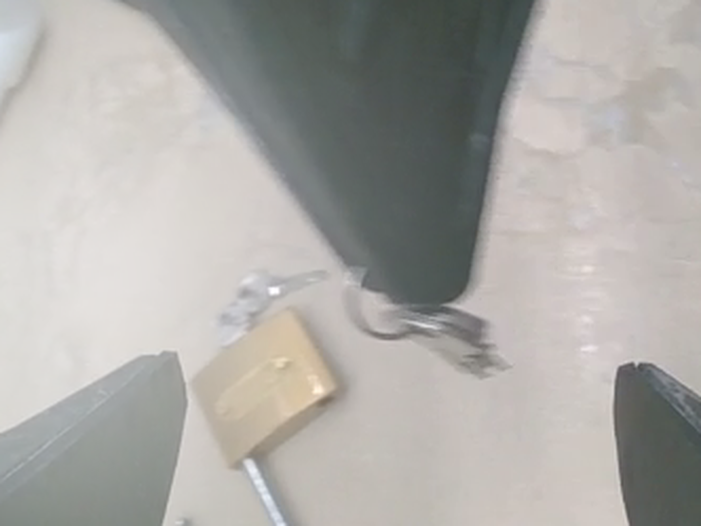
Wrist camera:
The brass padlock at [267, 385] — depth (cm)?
38.3

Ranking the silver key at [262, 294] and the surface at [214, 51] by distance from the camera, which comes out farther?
silver key at [262, 294]

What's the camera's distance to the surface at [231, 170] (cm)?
45.0

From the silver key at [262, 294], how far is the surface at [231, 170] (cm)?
7.1

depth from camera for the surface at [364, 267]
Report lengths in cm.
12.1

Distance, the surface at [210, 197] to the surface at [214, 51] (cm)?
34.6

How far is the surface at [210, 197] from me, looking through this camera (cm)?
44.9

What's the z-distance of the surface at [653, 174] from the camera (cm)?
36.2

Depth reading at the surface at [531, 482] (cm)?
34.1

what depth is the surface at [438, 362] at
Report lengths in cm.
37.3

